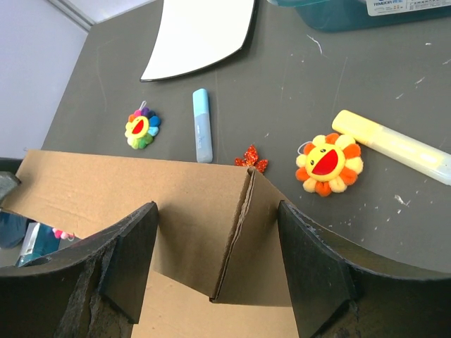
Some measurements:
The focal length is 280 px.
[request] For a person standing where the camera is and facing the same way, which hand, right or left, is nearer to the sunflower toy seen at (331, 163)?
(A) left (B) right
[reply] B
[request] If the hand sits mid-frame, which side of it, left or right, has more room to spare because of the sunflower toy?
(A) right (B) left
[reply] B
